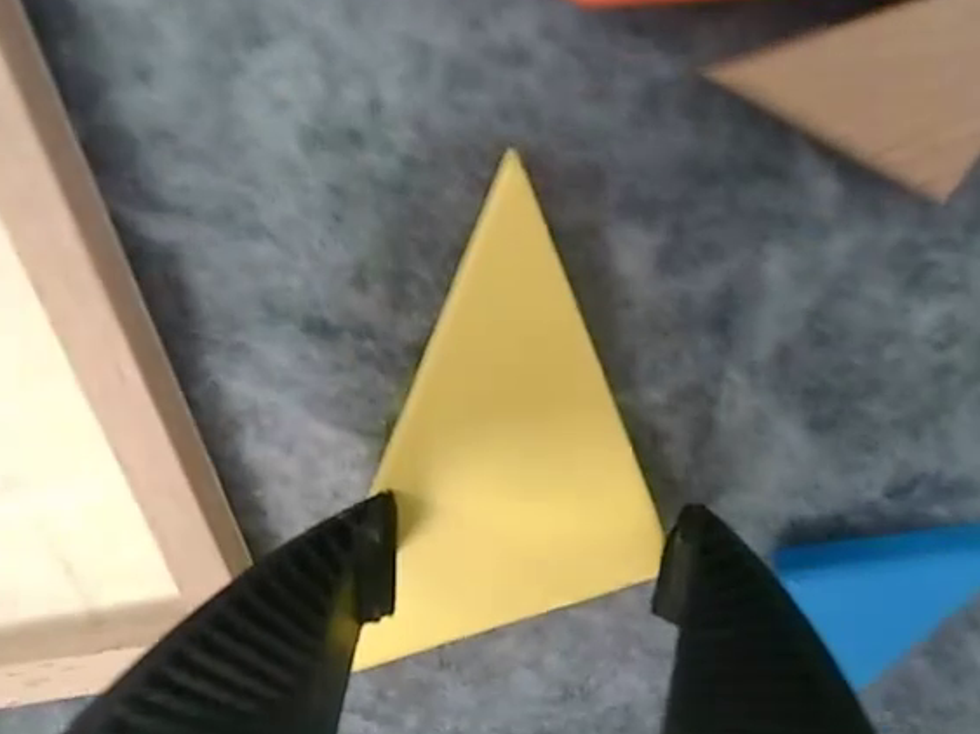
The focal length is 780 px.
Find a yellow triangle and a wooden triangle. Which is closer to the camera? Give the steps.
Yellow triangle: at (528, 517), depth ≈ 11.8 cm
Wooden triangle: at (892, 86), depth ≈ 8.9 cm
Compare the depths: 8.9 < 11.8
Answer: wooden triangle
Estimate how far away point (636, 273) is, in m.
0.11
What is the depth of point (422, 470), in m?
0.12
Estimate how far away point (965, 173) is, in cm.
10.0
